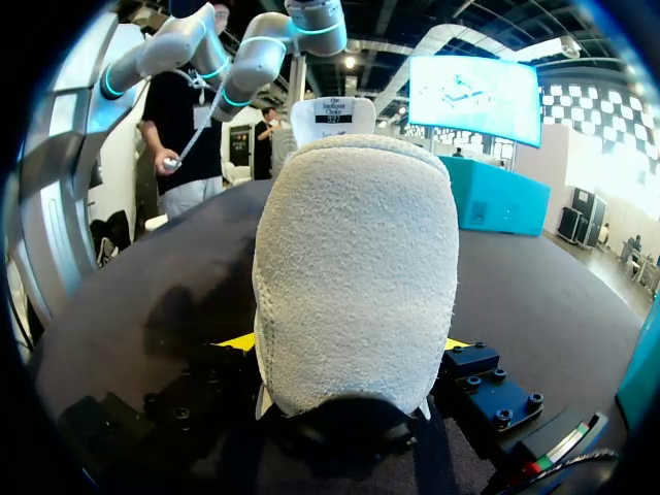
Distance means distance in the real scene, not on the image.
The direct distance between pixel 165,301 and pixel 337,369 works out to 205mm.
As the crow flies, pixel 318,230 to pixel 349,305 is 21mm.
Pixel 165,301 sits 157mm from the camera.
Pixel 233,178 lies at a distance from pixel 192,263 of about 3940mm.
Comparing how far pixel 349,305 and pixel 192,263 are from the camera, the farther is pixel 192,263.
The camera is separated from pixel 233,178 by 3434mm.
